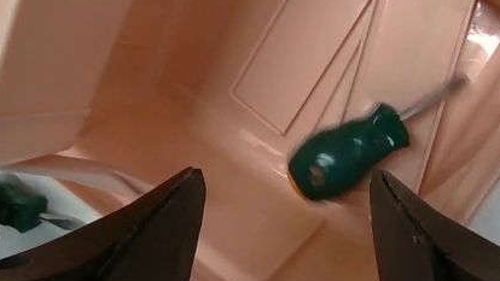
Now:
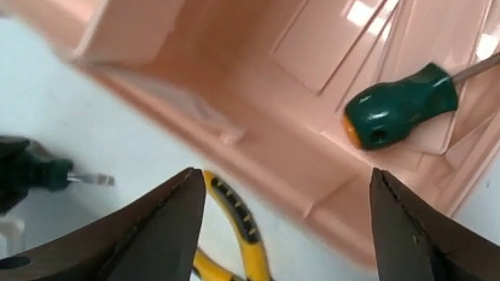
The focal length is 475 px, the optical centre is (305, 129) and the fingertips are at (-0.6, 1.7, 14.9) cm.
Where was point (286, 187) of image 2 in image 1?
[229, 267]
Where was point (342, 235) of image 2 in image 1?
out of view
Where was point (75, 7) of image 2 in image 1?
out of view
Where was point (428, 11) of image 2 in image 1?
[394, 46]
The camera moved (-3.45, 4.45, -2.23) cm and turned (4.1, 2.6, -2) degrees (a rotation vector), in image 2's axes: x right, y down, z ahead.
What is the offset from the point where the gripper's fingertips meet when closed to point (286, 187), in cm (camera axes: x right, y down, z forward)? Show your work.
In image 1: (229, 267)
Lens distortion: small
Corrected for the turn = (229, 267) rotated by (-4.1, -2.6, 2) degrees = (199, 303)
Parallax in y = 303 - 187 = 116 px
Pixels from centre = 303 - 129 = 174 px
Depth = (focal length × move down - pixels from centre × move ahead) / parallax = (475 × 4.45 - 174 × (-2.23)) / 116 = (2113.75 - (-388.02)) / 116 = 2501.77 / 116 = 21.6 cm
Right of the camera = (x - centre x) × depth / focal length = (286 - 305) × 21.6 / 475 = -0.9 cm
Down from the camera = (y - centre y) × depth / focal length = (187 - 129) × 21.6 / 475 = 2.6 cm
Offset = (right, down, depth) - fingertips = (-0.9, 2.6, 21.6) - (-0.6, 1.7, 14.9) = (-0.3, 0.9, 6.7) cm
Would closing now pinch that exact spot? no
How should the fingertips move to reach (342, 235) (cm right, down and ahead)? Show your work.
In image 1: out of view, so can't triangulate
Depth ≈ 20.4 cm
Right of the camera = (x - centre x) × depth / focal length = (342 - 305) × 20.4 / 475 = 1.6 cm
Down from the camera = (y - centre y) × depth / focal length = (235 - 129) × 20.4 / 475 = 4.6 cm
Offset = (right, down, depth) - fingertips = (1.6, 4.6, 20.4) - (-0.6, 1.7, 14.9) = (2.2, 2.9, 5.5) cm
Would closing now pinch that exact spot? no
